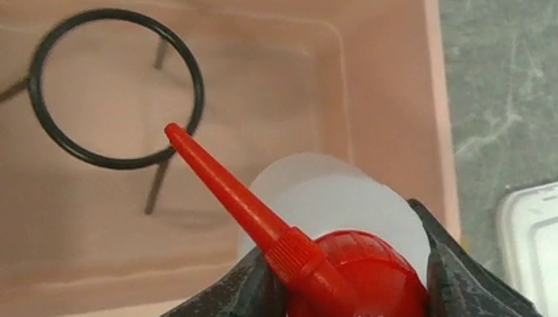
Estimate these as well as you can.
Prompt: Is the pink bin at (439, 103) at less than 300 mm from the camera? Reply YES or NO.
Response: NO

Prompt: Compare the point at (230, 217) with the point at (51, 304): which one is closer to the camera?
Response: The point at (51, 304)

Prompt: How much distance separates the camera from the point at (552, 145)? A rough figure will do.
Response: 590 mm

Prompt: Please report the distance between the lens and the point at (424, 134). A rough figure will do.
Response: 364 mm

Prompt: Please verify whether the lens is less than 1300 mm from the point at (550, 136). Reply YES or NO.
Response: YES

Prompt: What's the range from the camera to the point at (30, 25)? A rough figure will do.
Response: 412 mm

